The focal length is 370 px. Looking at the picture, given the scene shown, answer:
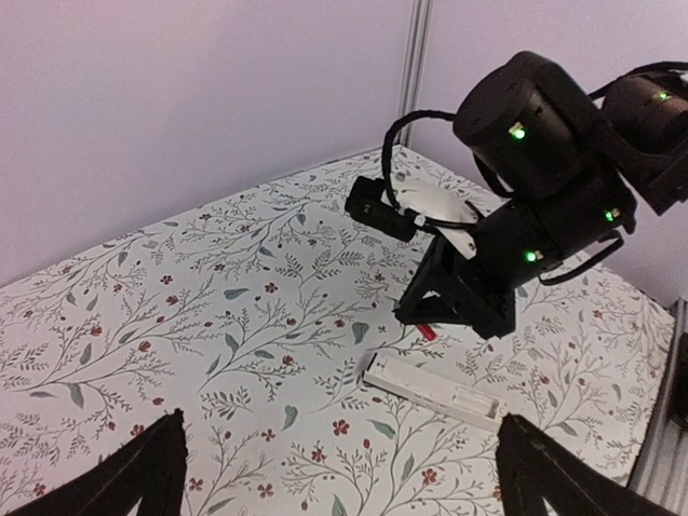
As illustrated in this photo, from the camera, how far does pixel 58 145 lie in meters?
0.378

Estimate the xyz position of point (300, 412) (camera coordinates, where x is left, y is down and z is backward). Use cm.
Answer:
(4.1, 14.9, -33.3)

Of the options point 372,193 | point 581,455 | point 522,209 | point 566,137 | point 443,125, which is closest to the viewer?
point 566,137

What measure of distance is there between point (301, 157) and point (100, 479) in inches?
27.25

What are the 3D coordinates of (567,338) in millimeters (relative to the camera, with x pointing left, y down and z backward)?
(-299, 108, -425)

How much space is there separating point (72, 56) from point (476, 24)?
2.334 ft

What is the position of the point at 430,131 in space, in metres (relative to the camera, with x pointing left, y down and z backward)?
(-0.204, -0.299, -0.820)

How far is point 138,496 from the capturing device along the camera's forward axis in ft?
0.216

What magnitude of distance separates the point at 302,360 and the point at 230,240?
227 mm

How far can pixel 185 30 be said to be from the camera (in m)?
0.418

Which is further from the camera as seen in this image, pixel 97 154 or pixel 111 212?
pixel 111 212

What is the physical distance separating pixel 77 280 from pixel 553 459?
55.4 cm

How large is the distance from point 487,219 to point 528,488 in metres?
0.194

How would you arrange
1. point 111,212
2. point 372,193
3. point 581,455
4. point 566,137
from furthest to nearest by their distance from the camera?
point 111,212 → point 581,455 → point 372,193 → point 566,137

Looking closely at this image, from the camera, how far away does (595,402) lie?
0.349 metres

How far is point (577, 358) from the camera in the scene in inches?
15.73

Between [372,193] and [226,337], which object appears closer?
[372,193]

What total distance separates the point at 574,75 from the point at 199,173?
684mm

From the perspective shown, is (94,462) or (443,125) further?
(443,125)

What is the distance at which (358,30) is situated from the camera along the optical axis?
618mm

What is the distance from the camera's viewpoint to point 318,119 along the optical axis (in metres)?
0.678

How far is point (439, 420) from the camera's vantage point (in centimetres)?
33.6

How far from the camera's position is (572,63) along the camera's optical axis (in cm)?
51.3
